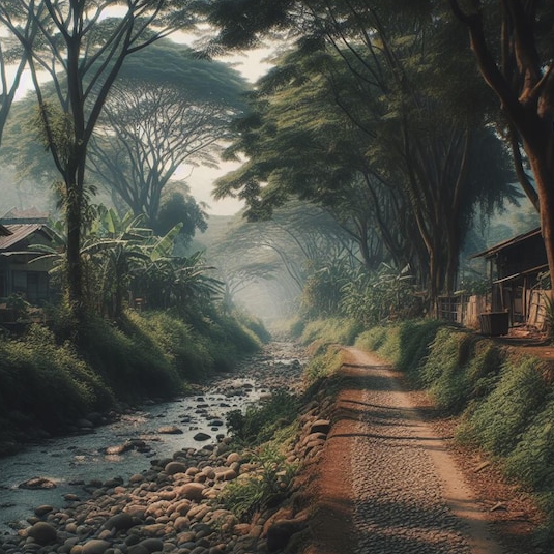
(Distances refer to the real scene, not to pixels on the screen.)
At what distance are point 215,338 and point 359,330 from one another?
24.4 ft

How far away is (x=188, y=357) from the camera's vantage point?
23.5 meters

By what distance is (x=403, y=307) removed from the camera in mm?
25743

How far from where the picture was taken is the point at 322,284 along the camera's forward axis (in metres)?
46.4

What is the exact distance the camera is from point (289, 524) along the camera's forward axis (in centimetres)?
604

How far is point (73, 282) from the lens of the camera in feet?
61.1

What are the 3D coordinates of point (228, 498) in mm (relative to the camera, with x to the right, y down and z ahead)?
(-613, 2787, 8142)

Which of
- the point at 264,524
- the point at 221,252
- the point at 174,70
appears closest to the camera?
the point at 264,524

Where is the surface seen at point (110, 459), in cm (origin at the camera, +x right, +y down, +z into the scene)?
(-310, 339, 1201)

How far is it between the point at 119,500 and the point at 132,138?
2932cm

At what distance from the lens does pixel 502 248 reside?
67.7ft

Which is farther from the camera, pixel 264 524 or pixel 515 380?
pixel 515 380

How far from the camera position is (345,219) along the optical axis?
3413cm

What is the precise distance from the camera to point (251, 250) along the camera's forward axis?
236 feet

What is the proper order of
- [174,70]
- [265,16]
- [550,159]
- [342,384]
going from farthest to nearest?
1. [174,70]
2. [265,16]
3. [342,384]
4. [550,159]

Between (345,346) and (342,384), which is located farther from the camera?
(345,346)

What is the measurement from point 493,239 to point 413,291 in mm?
42983

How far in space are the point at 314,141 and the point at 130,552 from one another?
18672mm

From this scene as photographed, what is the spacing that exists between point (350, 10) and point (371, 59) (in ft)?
15.9

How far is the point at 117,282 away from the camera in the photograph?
22.0m

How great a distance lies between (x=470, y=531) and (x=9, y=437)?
31.6ft

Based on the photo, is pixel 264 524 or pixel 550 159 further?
pixel 550 159

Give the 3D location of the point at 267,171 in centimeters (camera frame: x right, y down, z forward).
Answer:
(-36, -403, 2479)
